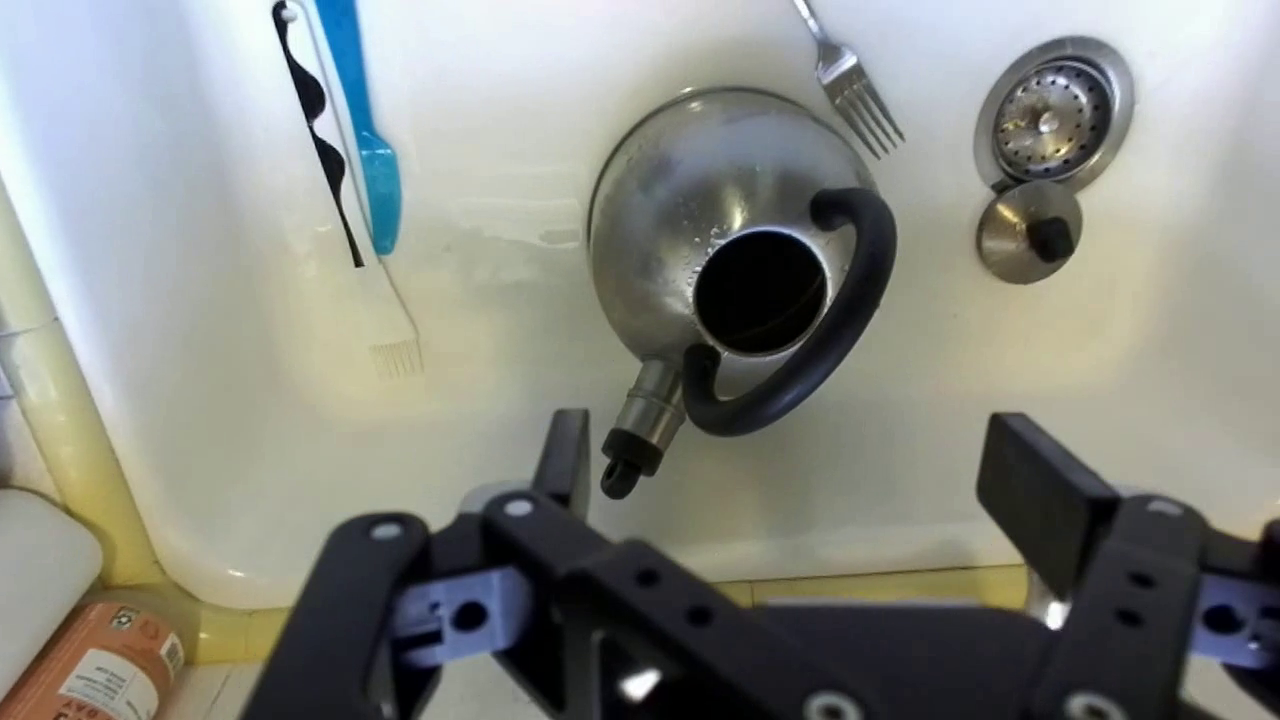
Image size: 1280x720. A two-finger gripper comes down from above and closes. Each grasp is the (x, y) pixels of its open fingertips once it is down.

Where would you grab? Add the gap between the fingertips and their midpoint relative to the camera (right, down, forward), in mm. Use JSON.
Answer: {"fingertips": [[1006, 223], [1080, 267]], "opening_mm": 73, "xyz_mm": [288, -85, 531]}

